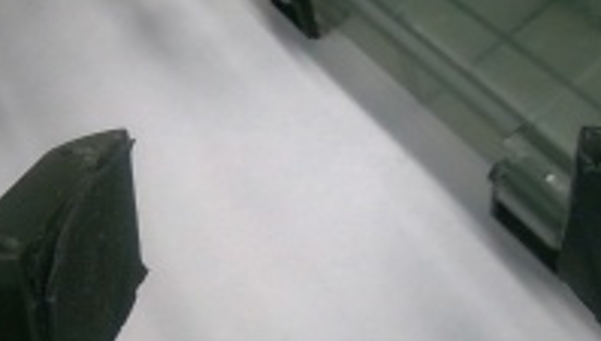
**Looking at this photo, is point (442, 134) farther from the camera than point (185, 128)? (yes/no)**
no

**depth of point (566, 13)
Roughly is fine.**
8 inches

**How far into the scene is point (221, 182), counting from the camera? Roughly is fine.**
8 inches

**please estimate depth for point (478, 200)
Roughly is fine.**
7 inches

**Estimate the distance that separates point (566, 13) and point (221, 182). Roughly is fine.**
5 inches

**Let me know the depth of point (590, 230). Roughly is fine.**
4 inches

